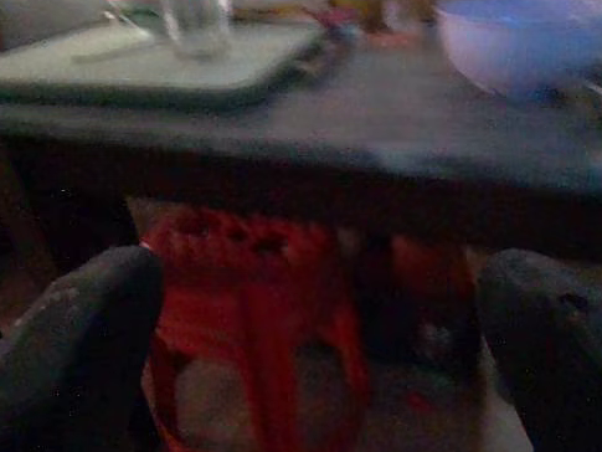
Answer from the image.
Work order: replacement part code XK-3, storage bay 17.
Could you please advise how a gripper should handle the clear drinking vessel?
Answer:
Grip its sides gently and keep it upright.
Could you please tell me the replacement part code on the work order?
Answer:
The replacement part code is XK-3.
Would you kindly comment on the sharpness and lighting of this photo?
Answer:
Blurry, grainy and dimly lit.
From the camera's point of view, is point (x=567, y=328) or point (x=292, y=304) farther away?
Answer:
Point (x=292, y=304)
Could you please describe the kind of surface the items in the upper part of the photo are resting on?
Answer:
They are resting on a greyish tabletop with a dark front edge.
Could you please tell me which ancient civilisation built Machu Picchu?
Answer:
Machu Picchu was built by the Inca civilisation.
